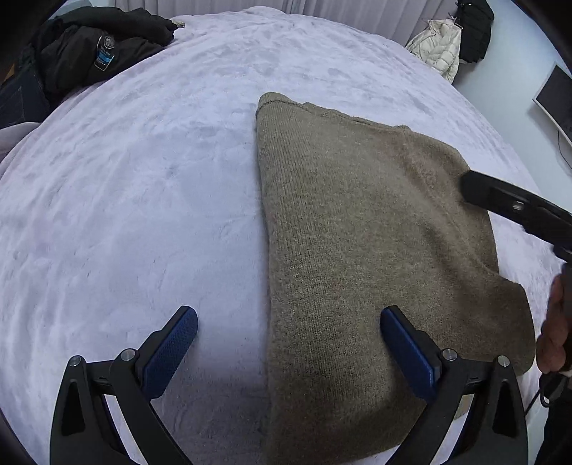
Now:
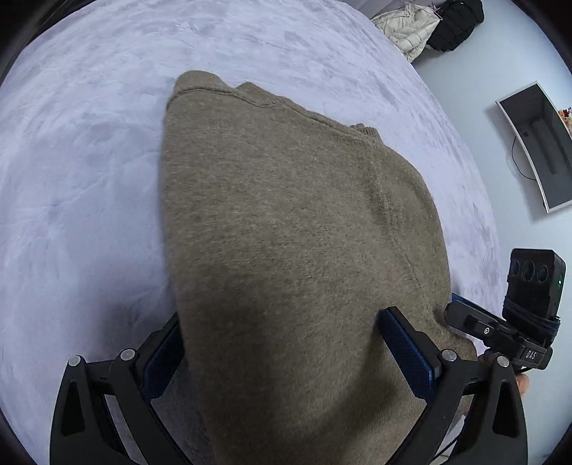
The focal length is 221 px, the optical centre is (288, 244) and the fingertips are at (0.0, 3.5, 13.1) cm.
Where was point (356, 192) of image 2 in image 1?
[394, 165]
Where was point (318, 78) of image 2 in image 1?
[360, 100]
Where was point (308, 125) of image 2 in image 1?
[352, 125]
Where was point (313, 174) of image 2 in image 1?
[361, 154]
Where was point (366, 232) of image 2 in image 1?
[406, 188]
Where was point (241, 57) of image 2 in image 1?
[299, 90]
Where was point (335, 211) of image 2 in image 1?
[380, 174]
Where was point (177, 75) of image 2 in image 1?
[257, 98]
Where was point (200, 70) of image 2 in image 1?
[274, 92]
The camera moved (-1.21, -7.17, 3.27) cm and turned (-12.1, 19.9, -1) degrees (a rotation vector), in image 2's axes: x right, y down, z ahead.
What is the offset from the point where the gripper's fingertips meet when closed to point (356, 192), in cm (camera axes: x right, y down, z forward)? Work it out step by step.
Same point in image 1: (394, 165)
Lens distortion: too large to triangulate
Estimated depth ≈ 13.9 cm
Right of the camera ≈ 4.6 cm
Down from the camera ≈ -3.5 cm
Offset = (right, down, depth) - fingertips = (4.6, -3.5, 13.9) - (0.0, 3.5, 13.1) = (4.6, -7.0, 0.8) cm
Between the fingers? no
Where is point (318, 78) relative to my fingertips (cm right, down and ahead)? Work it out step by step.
Same point in image 1: (360, 100)
Lens distortion: large, but it has little effect on this depth
Without the rotation = (360, 100) rotated by (12.1, -19.9, 1) degrees = (289, 34)
Parallax in y = 34 - 78 = -44 px
Pixels from centre = 34 - 244 = -210 px
Depth = (focal length * move down - pixels from centre * move ahead) / parallax = (221 * (-7.17) - (-210) * 3.27) / (-44) = (-1584.57 - (-686.7)) / (-44) = -897.87 / (-44) = 20.4 cm
Right of the camera ≈ 3.5 cm
Down from the camera ≈ -19.5 cm
Offset = (right, down, depth) - fingertips = (3.5, -19.5, 20.4) - (0.0, 3.5, 13.1) = (3.5, -23.0, 7.3) cm
Between the fingers? no
